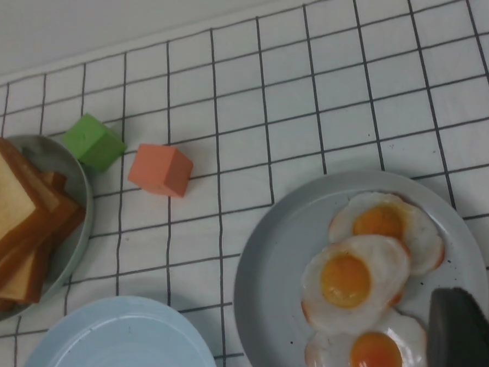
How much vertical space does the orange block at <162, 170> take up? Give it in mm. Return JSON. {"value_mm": 35}
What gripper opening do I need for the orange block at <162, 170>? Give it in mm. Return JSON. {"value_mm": 48}
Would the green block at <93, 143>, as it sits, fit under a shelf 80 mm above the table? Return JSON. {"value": true}
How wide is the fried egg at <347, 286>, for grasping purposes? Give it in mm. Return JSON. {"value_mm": 77}
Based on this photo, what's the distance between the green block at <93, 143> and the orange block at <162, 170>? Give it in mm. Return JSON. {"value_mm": 80}
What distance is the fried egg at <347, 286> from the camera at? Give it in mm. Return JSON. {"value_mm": 361}
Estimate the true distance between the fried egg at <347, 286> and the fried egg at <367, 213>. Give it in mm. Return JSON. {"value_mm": 61}
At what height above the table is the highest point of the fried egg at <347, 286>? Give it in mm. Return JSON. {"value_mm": 22}
